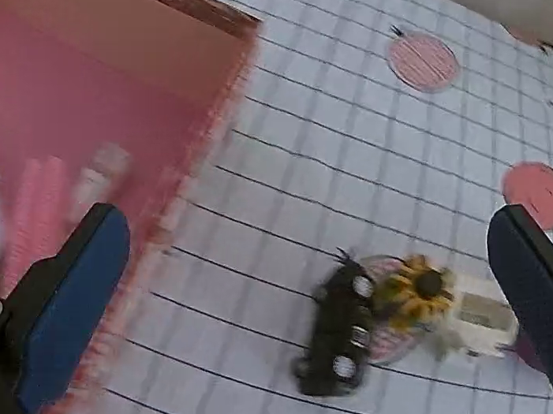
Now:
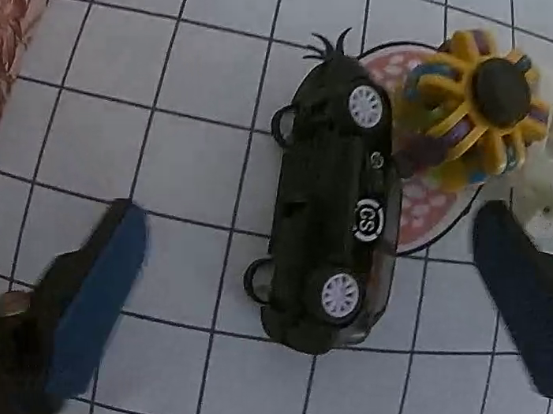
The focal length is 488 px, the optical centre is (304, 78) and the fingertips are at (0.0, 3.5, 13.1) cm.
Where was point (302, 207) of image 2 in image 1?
[329, 330]
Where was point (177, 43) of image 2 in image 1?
[264, 244]
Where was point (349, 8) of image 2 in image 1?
[359, 235]
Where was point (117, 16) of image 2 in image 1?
[232, 224]
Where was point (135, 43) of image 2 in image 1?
[241, 240]
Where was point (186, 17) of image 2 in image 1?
[269, 231]
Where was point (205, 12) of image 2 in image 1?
[280, 229]
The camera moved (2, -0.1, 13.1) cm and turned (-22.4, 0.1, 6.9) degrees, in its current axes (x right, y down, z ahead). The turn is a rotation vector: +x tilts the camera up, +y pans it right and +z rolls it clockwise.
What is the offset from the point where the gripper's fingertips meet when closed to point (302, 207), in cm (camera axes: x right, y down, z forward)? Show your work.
Match in image 1: (329, 330)
Lens distortion: too large to triangulate
Estimated depth: about 10.8 cm
Right of the camera = (x - centre x) * depth / focal length = (302 - 304) * 10.8 / 488 = 0.0 cm
Down from the camera = (y - centre y) * depth / focal length = (207 - 78) * 10.8 / 488 = 2.9 cm
Offset = (right, down, depth) - fingertips = (0.0, 2.9, 10.8) - (0.0, 3.5, 13.1) = (0.0, -0.6, -2.3) cm
Is that point where the fingertips would close? maybe
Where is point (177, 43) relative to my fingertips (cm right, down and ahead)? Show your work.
Match in image 1: (264, 244)
Lens distortion: small
Without the rotation = (264, 244) rotated by (22.4, -0.1, -6.9) degrees = (273, 51)
Shift in x = 273 - 177 = 96 px
Pixels from centre = 273 - 304 = -31 px
Depth = (focal length * move right - pixels from centre * move ahead) / shift = (488 * 2 - (-31) * 13.1) / 96 = (976 - (-406.1)) / 96 = 1382.1 / 96 = 14.4 cm
Right of the camera: about -3.9 cm
Down from the camera: about -1.1 cm
Offset = (right, down, depth) - fingertips = (-3.9, -1.1, 14.4) - (0.0, 3.5, 13.1) = (-3.9, -4.6, 1.3) cm
Is that point where the fingertips would close? no
